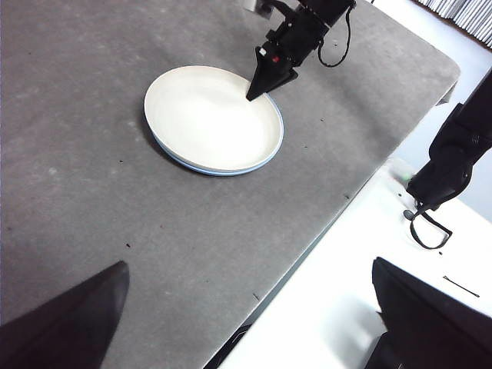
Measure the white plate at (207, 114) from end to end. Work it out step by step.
Real size: about 20.7 cm
Edges: (145, 94), (279, 148)
Size in pixels = sqrt((279 - 145)^2 + (148 - 94)^2) = 144 px
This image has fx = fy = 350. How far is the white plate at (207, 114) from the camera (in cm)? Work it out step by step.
Distance = focal length * real size / size in pixels = 350 * 20.7 / 144 = 50.3 cm
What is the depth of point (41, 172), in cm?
42.3
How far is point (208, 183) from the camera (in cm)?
48.0
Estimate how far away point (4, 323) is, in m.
0.328
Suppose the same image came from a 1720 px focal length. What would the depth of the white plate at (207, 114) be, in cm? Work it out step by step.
Distance = focal length * real size / size in pixels = 1720 * 20.7 / 144 = 247.2 cm
